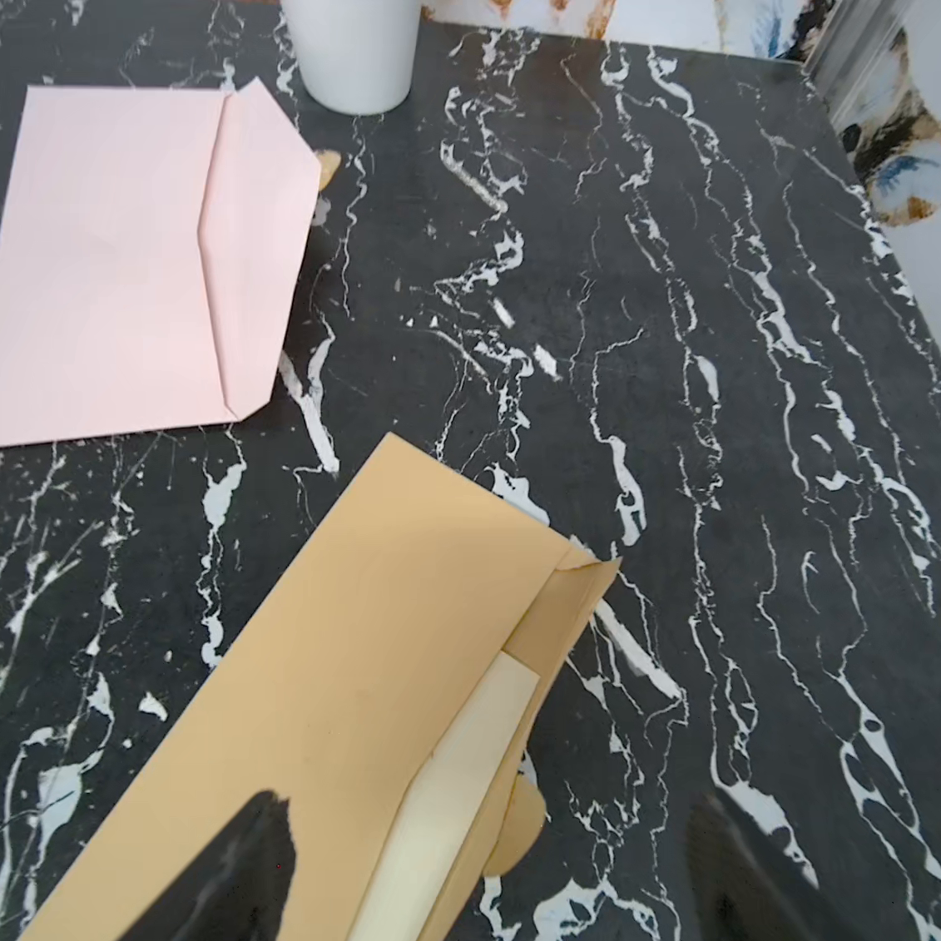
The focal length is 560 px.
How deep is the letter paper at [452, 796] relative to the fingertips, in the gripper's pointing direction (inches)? 2.8 in.
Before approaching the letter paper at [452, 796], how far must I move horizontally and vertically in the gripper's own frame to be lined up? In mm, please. Left by 15 mm and down by 90 mm.
